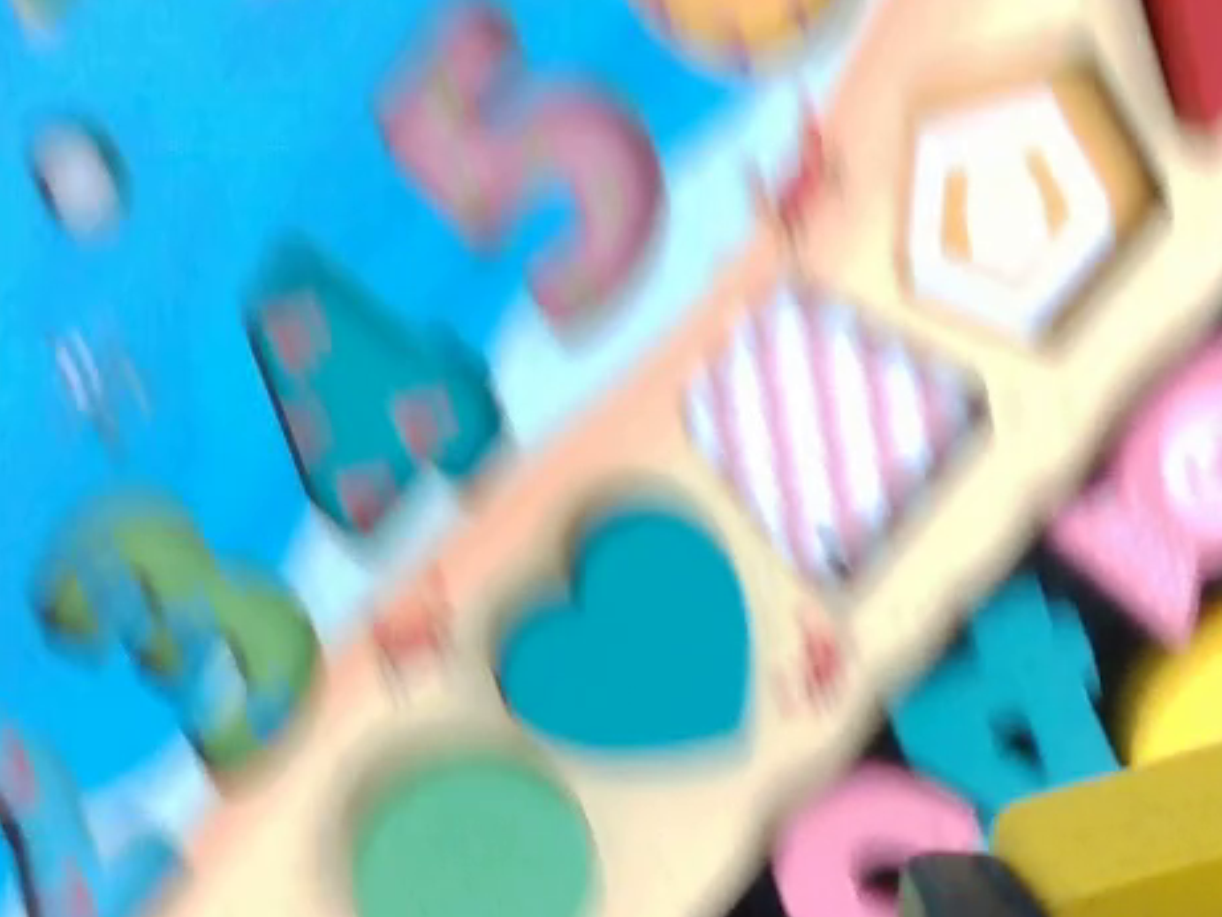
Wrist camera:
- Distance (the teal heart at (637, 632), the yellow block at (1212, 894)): 115 millimetres
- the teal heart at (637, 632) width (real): 32 millimetres
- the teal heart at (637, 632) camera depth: 212 millimetres
